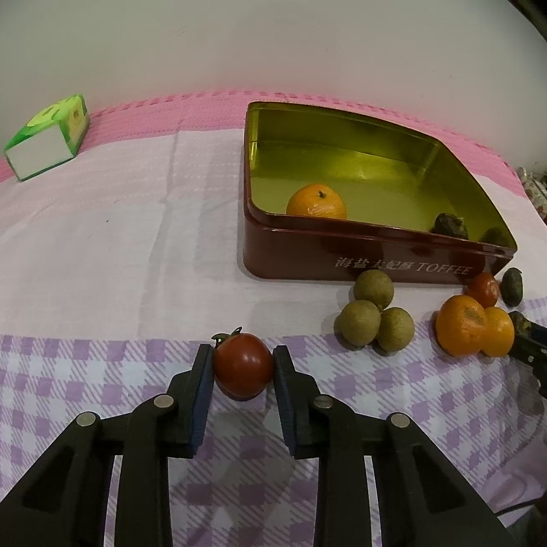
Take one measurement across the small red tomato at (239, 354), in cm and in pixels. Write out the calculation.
Real size ≈ 3.2 cm
Endpoints: (232, 332), (253, 397)
Size in pixels = √((253 − 232)² + (397 − 332)²) = 68 px
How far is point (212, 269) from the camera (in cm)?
16.4
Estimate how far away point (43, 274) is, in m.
0.161
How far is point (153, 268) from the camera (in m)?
0.164
